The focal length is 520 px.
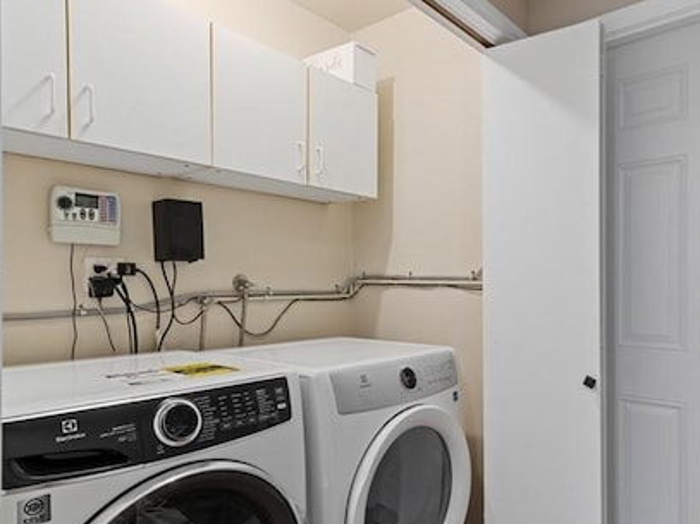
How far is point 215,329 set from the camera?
6.79 feet

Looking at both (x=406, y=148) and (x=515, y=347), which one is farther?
(x=406, y=148)

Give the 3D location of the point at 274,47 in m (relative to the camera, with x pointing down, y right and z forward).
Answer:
(-0.87, -0.29, 2.26)

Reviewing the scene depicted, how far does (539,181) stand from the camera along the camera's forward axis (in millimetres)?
1707

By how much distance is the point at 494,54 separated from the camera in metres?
1.85

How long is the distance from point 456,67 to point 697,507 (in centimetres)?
185

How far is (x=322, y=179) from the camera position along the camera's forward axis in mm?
2082

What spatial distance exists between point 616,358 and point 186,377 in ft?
4.55

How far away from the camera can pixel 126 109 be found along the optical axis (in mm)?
1586

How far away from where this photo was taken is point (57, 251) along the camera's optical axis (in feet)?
5.70

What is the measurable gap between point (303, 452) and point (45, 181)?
1123 millimetres

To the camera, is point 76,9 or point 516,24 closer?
point 76,9

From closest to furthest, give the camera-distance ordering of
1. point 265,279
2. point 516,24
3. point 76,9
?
point 76,9
point 516,24
point 265,279

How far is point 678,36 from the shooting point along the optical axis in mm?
1610

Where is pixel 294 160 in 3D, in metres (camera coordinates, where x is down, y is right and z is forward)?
(-0.37, -0.19, 1.99)

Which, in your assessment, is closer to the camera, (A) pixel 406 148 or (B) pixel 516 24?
(B) pixel 516 24

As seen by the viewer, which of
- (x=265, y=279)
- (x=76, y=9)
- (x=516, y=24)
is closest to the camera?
(x=76, y=9)

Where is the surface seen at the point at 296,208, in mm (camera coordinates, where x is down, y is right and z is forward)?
(-226, -217, 2346)

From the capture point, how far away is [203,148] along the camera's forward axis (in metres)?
1.75

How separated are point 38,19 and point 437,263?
1.47 m

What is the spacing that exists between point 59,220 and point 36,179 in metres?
0.13

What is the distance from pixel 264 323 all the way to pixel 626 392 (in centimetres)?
142

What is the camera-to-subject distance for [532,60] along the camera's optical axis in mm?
1748
